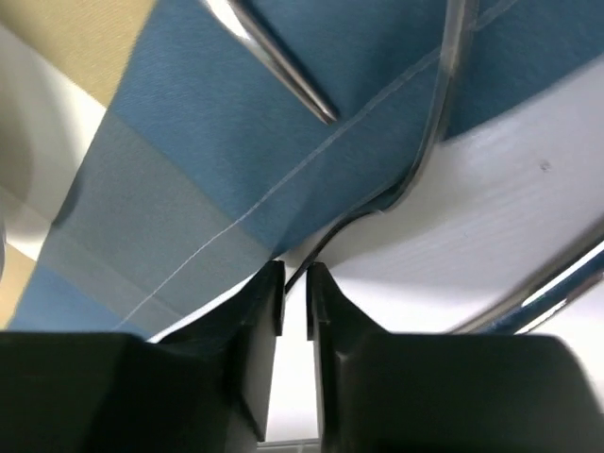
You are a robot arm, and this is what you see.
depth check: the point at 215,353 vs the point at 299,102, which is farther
the point at 299,102
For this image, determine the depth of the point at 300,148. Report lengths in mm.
110 millimetres
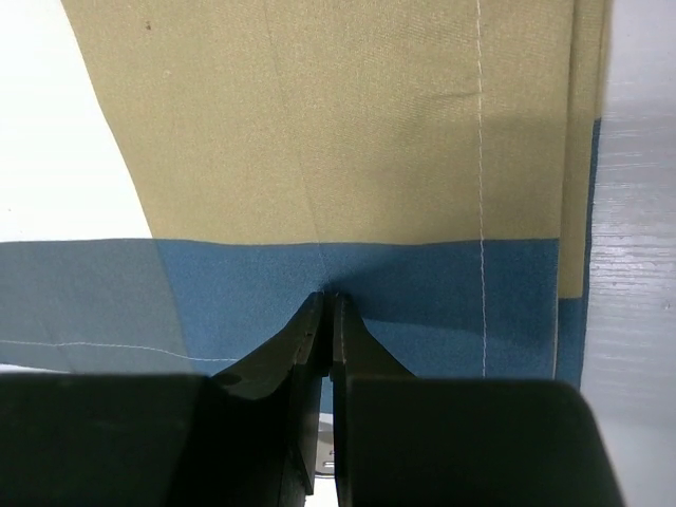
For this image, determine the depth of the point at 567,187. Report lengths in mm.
107 millimetres
